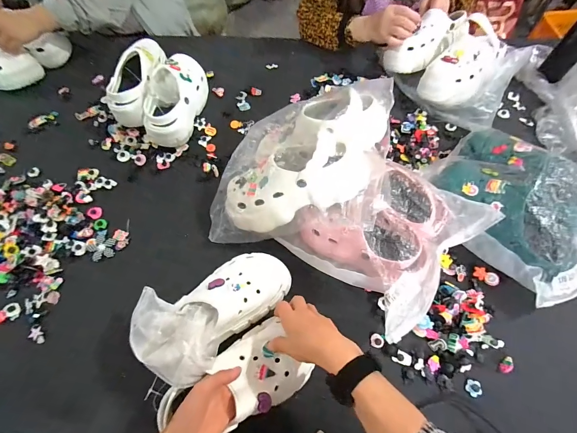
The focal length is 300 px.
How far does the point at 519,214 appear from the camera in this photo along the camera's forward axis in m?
0.503

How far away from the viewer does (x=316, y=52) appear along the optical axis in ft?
2.737

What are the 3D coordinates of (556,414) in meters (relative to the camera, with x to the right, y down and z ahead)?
(0.625, 0.462, 0.695)

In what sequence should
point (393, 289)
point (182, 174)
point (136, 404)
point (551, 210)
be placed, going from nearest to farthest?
point (393, 289), point (551, 210), point (182, 174), point (136, 404)

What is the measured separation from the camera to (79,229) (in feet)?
1.989

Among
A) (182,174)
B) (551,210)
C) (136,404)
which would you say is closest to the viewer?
(551,210)

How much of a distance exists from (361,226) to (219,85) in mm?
577

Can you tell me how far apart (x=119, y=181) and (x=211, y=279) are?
35.8 centimetres

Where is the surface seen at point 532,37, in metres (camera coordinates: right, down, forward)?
(1.168, -0.857, 1.431)

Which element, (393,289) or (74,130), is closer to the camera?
(393,289)

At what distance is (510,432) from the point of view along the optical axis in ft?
2.460

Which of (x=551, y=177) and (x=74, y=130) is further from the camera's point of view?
(x=74, y=130)

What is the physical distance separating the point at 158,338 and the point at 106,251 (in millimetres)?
260

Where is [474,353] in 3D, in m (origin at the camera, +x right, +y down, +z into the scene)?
(0.308, 0.228, 0.494)

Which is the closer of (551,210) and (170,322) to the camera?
(170,322)

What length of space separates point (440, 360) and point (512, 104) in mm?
648

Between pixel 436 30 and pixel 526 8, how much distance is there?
82.26 inches

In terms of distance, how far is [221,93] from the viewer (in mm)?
775

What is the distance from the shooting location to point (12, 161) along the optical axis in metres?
0.691

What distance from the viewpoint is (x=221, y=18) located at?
2.017 metres

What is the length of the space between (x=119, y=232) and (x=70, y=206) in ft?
0.422

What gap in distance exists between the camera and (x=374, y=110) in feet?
1.748

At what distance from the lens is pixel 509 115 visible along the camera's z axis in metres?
0.725
